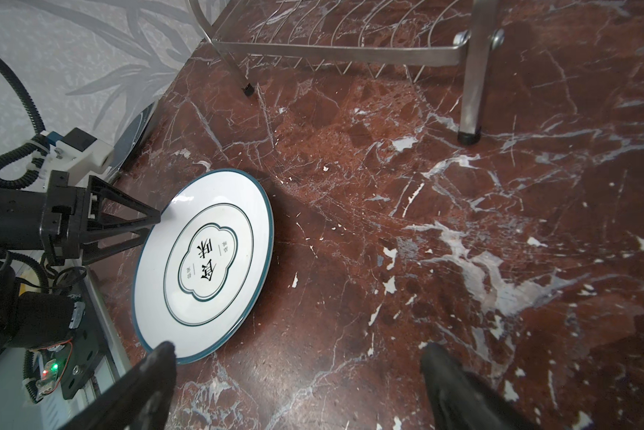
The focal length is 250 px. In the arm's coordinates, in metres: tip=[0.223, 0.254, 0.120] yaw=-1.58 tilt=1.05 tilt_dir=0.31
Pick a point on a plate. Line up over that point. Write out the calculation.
Plate: at (203, 264)
Where the gripper would land: (365, 355)
Gap right in the image ≈ -0.173 m
Gap up in the image ≈ 0.087 m
Image right, in the arm's axes = (cos(yaw), sin(yaw)) = (cos(-1.58), sin(-1.58)) = (-0.009, -1.000)
Image up, in the arm's axes = (-sin(yaw), cos(yaw)) = (1.000, -0.009)
Move = gap right × image right + gap up × image up = -0.173 × (-0.009, -1.000) + 0.087 × (1.000, -0.009) = (0.089, 0.172) m
Goal = tip + move = (0.223, 0.254) + (0.089, 0.172) = (0.312, 0.426) m
Distance to move = √(0.089² + 0.172²) = 0.194 m
Already lined up (within 0.02 m)? 0.194 ≥ 0.02, so no
